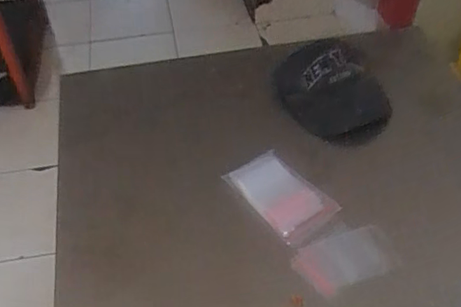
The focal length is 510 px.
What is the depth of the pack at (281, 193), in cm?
72.7
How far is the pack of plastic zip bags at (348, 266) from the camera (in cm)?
67.8
